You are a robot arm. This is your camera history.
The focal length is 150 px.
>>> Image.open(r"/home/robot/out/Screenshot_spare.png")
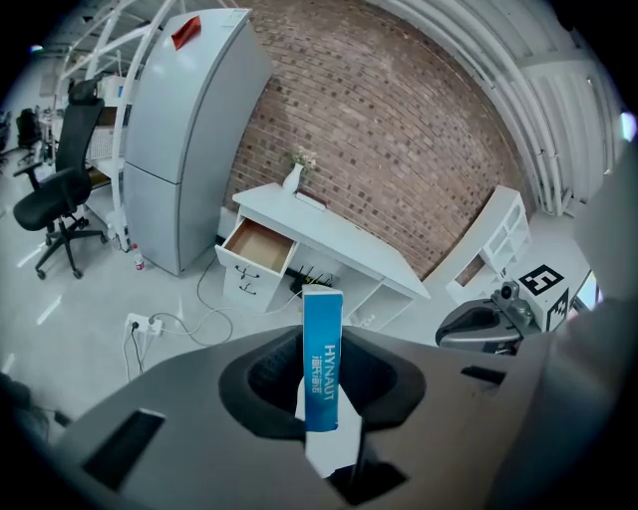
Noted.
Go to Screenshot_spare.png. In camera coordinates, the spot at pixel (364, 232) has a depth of 1.292 metres.
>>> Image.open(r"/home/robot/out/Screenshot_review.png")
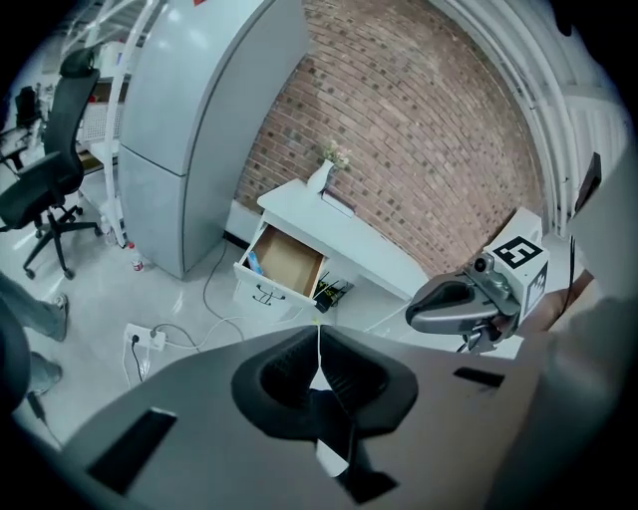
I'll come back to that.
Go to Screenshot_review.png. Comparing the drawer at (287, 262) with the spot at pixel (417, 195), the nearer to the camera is the drawer at (287, 262).
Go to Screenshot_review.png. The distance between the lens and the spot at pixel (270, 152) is 0.899 metres.
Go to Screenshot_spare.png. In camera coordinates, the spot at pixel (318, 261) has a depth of 1.420 metres.
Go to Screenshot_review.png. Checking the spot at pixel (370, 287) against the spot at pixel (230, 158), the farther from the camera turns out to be the spot at pixel (370, 287).
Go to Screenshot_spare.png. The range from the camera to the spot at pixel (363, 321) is 1.226 metres.
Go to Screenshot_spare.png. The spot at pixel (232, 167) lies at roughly 1.056 metres from the camera.
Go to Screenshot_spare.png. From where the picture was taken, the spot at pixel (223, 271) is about 1.170 metres away.
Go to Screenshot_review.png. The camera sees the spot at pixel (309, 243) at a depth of 0.609 metres.
